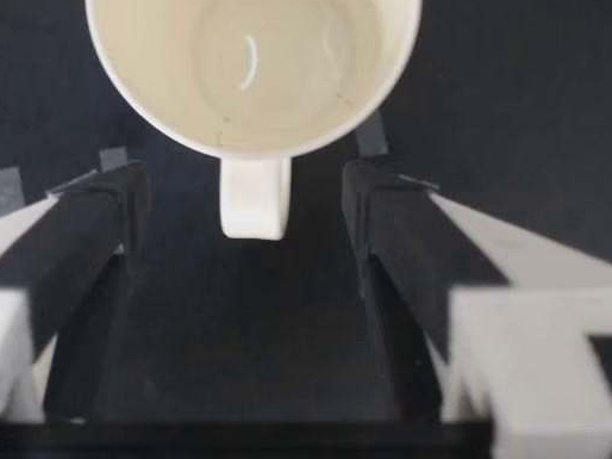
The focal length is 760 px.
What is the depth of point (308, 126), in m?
0.246
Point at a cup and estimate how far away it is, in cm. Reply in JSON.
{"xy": [254, 12], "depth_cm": 26.0}
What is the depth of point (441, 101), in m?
0.255
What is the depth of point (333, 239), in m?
0.258
